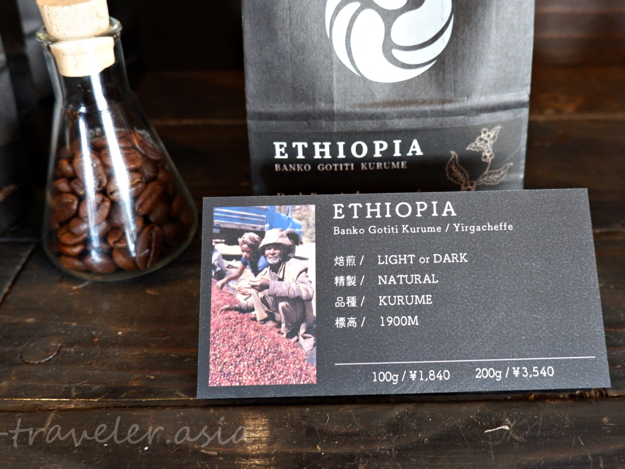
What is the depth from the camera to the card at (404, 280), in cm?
20.2
